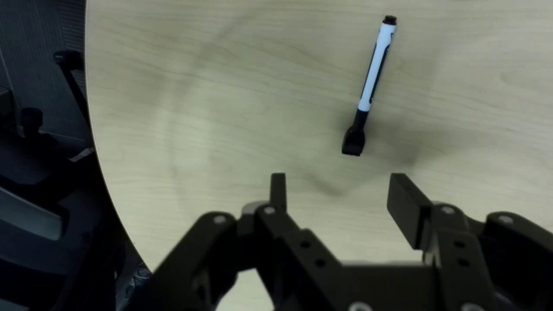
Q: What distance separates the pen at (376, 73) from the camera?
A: 25.7cm
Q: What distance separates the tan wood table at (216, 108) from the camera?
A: 29.1cm
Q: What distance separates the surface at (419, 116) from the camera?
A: 28.0cm
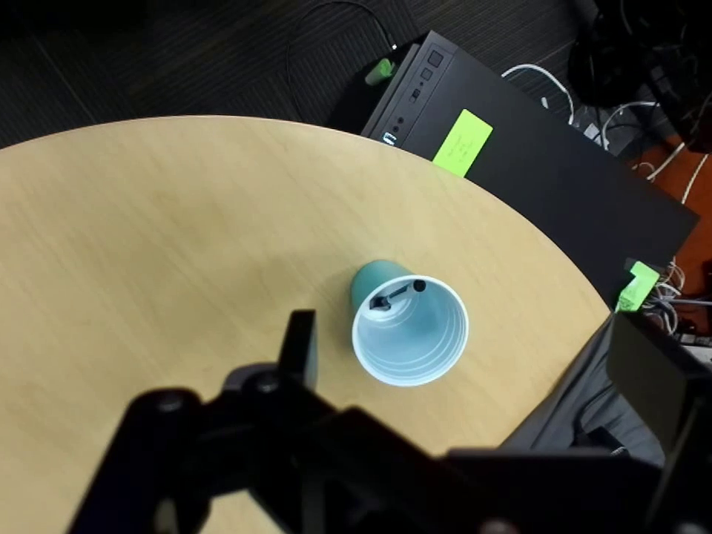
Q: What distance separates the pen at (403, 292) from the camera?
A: 46.8cm
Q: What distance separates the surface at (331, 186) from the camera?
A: 51.8cm
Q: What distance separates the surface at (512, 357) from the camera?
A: 61.3cm
